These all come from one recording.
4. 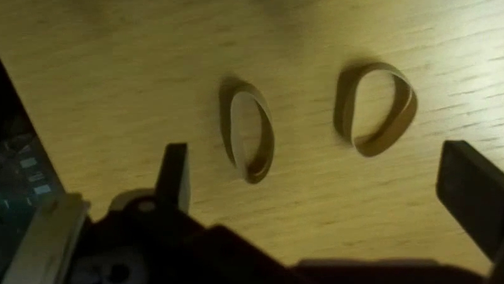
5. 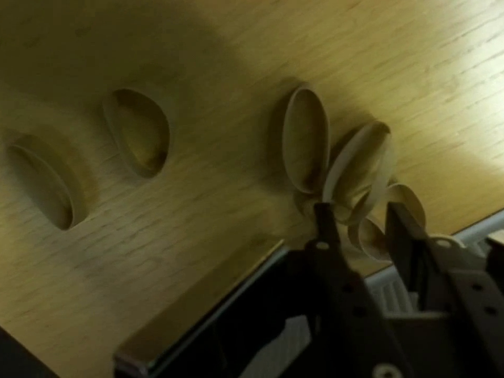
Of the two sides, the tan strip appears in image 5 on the left.
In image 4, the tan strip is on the right.
